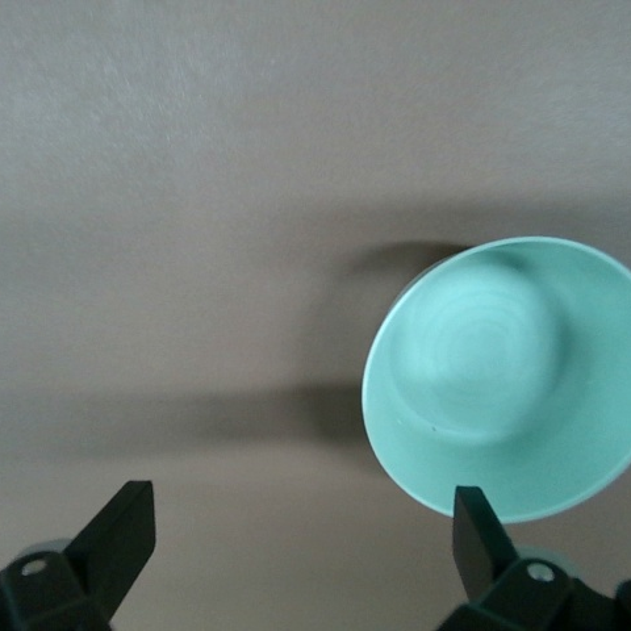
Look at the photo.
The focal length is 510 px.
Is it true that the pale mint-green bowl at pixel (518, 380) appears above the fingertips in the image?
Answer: Yes.
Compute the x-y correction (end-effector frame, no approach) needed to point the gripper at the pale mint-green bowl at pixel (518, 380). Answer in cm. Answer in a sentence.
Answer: The horizontal and vertical correction to target the pale mint-green bowl is 9.6 cm to the right and 2.7 cm up.
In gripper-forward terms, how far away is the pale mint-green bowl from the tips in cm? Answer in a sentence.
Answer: In the gripper's forward direction, the gap from the tips to the pale mint-green bowl measures 8.0 cm.
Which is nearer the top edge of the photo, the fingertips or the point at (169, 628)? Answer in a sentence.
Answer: The fingertips are closer to the top edge than the point at (169, 628).
